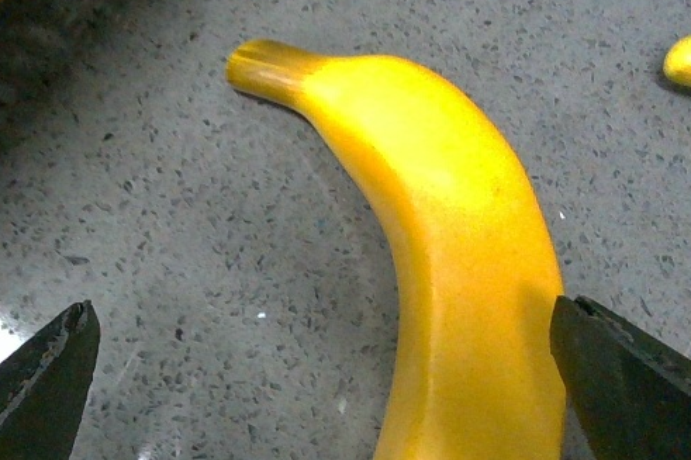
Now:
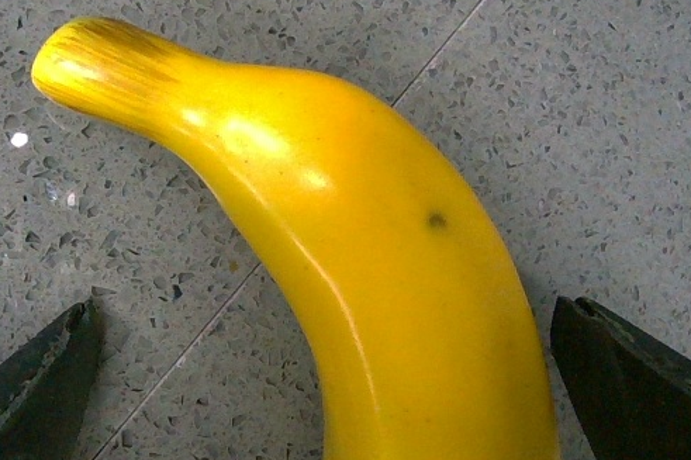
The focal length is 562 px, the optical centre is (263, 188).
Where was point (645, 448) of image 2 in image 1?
on the gripper
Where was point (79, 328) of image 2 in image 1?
on the gripper
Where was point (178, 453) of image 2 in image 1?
out of view
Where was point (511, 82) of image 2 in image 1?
out of view
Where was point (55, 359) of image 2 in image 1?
on the gripper
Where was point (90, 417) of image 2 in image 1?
on the gripper
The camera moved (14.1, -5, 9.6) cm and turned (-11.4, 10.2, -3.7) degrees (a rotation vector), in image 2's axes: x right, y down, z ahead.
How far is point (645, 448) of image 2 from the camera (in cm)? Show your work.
Match in image 1: it moves with the camera, so can't triangulate
Depth by eye ≈ 7.3 cm
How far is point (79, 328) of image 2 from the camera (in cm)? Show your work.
Match in image 1: it moves with the camera, so can't triangulate
Depth by eye ≈ 9.3 cm
